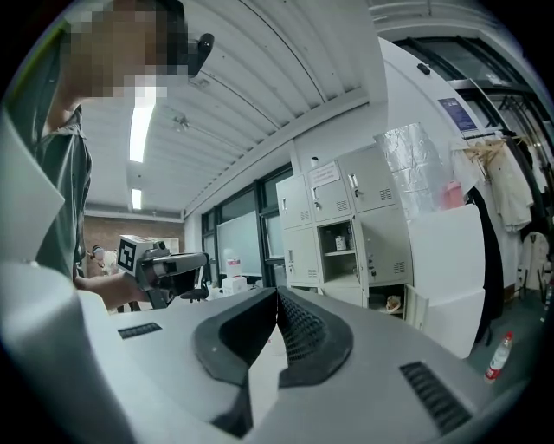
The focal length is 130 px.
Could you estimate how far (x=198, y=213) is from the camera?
3.833 m

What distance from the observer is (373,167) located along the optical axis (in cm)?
71.2

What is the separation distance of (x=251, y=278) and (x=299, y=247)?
5.865 ft

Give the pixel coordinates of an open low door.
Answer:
(417, 305)

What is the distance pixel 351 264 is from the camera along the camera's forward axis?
3.342ft

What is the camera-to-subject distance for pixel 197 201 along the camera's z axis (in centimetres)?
336.0

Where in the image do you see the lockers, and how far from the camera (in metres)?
(346, 225), 0.935 metres

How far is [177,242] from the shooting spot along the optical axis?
12.290 ft

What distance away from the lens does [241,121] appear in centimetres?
146.8

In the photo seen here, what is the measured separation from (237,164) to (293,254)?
2.032 m

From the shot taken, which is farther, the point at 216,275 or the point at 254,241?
the point at 216,275

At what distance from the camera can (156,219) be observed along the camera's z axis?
3.329 m

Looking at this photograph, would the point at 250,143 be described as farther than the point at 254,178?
No

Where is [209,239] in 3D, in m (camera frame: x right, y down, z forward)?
(-2.007, 0.468, 3.571)

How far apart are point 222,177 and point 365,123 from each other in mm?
2634

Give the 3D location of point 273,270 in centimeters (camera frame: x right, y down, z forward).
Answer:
(-6.5, 82.4, 221.5)

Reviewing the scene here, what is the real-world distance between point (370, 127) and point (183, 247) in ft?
17.713

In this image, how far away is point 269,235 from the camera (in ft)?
7.262

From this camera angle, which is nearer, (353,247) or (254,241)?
(353,247)
